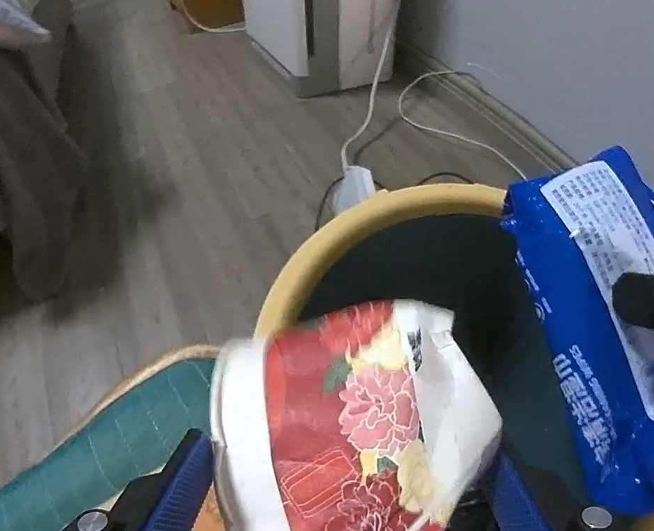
Q: How far into the scene is the teal patterned rug @ (136, 433), counting from the camera in centimetres? Just the number.
A: 19.4
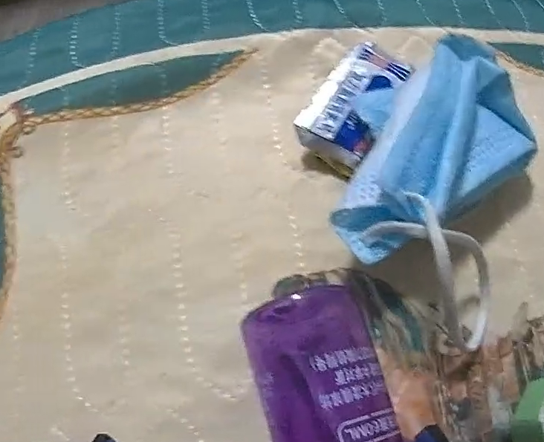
Q: How far into the scene is the spot at (482, 229), counting from the camera in centimetres? Just the number.
A: 14.2
